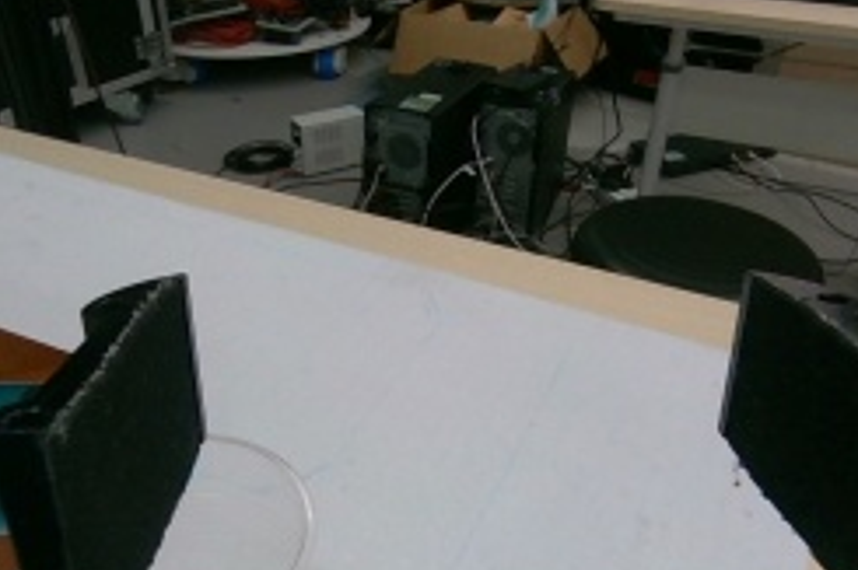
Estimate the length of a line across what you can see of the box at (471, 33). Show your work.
Actual span ≈ 70.8 cm
Endpoints: (401, 32), (601, 36)
Apparent span = √((601 - 401)² + (36 - 32)²) = 200 px
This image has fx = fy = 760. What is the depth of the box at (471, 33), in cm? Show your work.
Distance = focal length · actual span / apparent span = 760 · 70.8 / 200 = 269.0 cm
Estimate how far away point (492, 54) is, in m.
2.602
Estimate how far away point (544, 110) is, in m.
1.817
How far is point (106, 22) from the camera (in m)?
2.357
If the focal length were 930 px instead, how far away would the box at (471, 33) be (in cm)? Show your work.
Distance = focal length · actual span / apparent span = 930 · 70.8 / 200 = 329.2 cm
